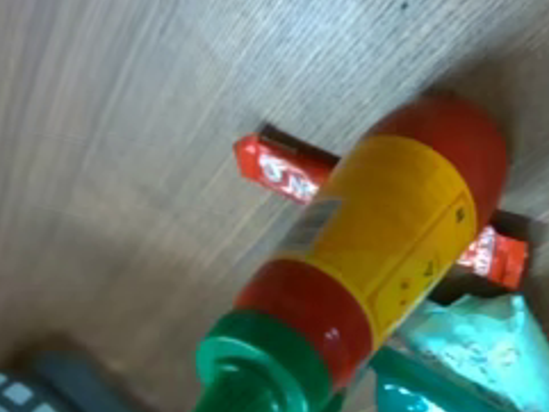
Question: what depth is point [39, 376] at
(Unit: millimetres) Leave out the unit.
Answer: 615

Question: Ranking point [495, 110] and point [176, 87] by distance from the camera, which comes out farther?
Answer: point [176, 87]

Question: In the actual world, point [39, 376] is how far from point [112, 119] in millimetres? Leave out the unit.
Answer: 266

Question: Can you see whether point [112, 119] or point [87, 383] is farther from the camera?
Answer: point [87, 383]

Question: Estimate how far from the lens point [443, 262] is. (Unit: millimetres) Leave out the unit.
Answer: 258

Question: How far away does point [69, 155] sit from the point where this was shot in millimetres? Leave out the unit.
Answer: 484

Question: Can you estimate how far point [87, 383] is from point [495, 110] in millimetres? Leave out the unit.
Answer: 440

